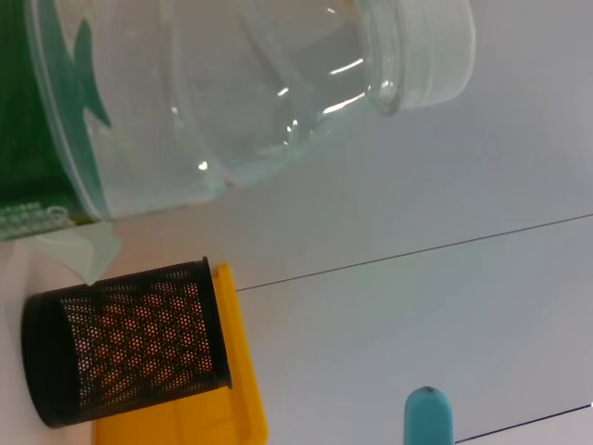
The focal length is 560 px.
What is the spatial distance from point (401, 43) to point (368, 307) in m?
0.501

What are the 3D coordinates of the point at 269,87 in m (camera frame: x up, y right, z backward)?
(0.030, -0.005, -0.122)

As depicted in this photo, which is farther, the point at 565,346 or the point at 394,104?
the point at 565,346

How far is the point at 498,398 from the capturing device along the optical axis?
0.791 meters

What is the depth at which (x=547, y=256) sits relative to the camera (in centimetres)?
62.6

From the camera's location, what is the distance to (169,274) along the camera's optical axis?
33.4 centimetres

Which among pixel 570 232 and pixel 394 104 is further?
pixel 570 232

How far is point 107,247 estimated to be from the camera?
0.248 meters

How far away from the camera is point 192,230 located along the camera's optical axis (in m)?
0.494

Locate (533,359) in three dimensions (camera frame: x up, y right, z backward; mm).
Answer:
(-177, 319, -749)

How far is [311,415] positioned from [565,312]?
33.8 cm

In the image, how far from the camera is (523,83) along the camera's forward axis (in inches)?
18.88

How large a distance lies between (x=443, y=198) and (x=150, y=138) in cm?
45.8

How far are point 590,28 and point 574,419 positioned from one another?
24.75 inches

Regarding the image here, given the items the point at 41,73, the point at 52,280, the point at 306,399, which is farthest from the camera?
the point at 306,399

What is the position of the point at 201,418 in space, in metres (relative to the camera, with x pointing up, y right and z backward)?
(-0.139, -0.064, -0.408)

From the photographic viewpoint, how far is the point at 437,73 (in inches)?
5.29

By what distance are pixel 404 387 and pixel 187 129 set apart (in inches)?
26.30

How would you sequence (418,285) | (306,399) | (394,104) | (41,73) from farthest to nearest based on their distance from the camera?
(306,399) > (418,285) > (394,104) > (41,73)

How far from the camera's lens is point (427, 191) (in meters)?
0.529

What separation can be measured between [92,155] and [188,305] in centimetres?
21.4

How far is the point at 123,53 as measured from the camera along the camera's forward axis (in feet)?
0.362

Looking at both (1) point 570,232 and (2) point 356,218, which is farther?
(1) point 570,232
